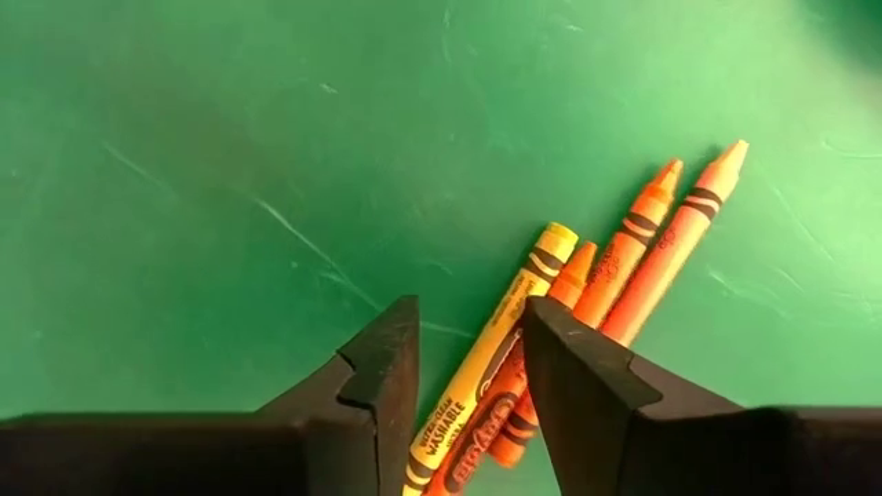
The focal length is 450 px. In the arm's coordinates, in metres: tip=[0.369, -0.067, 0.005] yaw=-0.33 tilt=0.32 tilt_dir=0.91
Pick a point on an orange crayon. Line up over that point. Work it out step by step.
Orange crayon: at (626, 248)
Going straight down, the gripper lands at: (476, 313)
Gap right in the picture ≈ 0.040 m
Gap up in the picture ≈ 0.017 m
Picture right, in the arm's axes = (cos(yaw), sin(yaw)) = (cos(-0.33), sin(-0.33)) = (0.946, -0.324)
Picture up, in the arm's axes = (-sin(yaw), cos(yaw)) = (0.324, 0.946)
Move = gap right × picture right + gap up × picture up = 0.040 × (0.946, -0.324) + 0.017 × (0.324, 0.946) = (0.043, 0.003) m
New position = tip + move = (0.369, -0.067) + (0.043, 0.003) = (0.412, -0.064) m
Length of the move = √(0.043² + 0.003²) = 0.043 m
Lined up already (within 0.02 m)? 0.043 ≥ 0.02, so no
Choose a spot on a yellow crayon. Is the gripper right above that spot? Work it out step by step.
Yellow crayon: at (549, 254)
Going straight down, the gripper lands at: (476, 313)
Gap right in the picture ≈ 0.019 m
Gap up in the picture ≈ 0.016 m
Picture right, in the arm's axes = (cos(yaw), sin(yaw)) = (cos(-0.33), sin(-0.33)) = (0.946, -0.324)
Picture up, in the arm's axes = (-sin(yaw), cos(yaw)) = (0.324, 0.946)
Move = gap right × picture right + gap up × picture up = 0.019 × (0.946, -0.324) + 0.016 × (0.324, 0.946) = (0.023, 0.009) m
New position = tip + move = (0.369, -0.067) + (0.023, 0.009) = (0.392, -0.058) m
Length of the move = √(0.023² + 0.009²) = 0.025 m
Lined up (within 0.02 m)? 0.025 ≥ 0.02, so no
